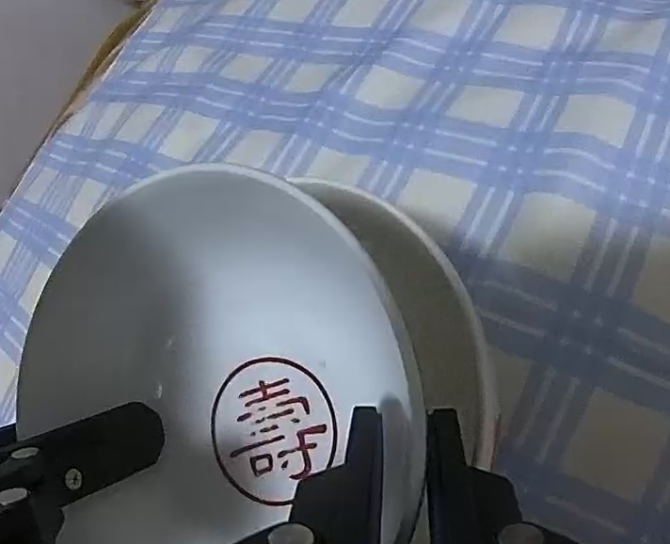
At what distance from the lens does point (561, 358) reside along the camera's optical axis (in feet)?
0.572

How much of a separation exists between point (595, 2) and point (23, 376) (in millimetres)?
279

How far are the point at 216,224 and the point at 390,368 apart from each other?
0.183 feet

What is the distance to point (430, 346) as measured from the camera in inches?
5.52

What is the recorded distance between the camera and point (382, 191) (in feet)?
0.779

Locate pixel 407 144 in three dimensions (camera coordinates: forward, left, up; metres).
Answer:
(0.242, -0.031, 0.054)

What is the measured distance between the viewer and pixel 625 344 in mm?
168

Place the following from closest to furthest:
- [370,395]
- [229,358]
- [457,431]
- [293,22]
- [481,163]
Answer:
[457,431] < [370,395] < [229,358] < [481,163] < [293,22]

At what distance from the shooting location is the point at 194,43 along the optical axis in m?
0.357

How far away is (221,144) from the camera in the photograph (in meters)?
0.292

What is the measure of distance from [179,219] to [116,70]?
0.343 metres

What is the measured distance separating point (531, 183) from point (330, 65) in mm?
136

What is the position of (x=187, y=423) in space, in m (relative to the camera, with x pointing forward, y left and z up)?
(0.163, 0.044, -0.044)

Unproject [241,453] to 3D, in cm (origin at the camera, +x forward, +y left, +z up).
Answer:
(15.6, 2.7, -5.0)

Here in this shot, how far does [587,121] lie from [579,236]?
5.2 cm

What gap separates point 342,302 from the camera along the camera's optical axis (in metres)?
0.139

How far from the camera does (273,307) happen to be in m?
0.151

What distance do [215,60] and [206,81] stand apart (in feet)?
0.057

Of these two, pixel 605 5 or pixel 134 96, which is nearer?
pixel 605 5

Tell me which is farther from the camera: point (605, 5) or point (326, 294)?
point (605, 5)

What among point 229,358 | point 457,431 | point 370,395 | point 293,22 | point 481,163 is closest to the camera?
point 457,431

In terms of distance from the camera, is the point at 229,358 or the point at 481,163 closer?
the point at 229,358

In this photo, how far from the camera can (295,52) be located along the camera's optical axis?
310mm
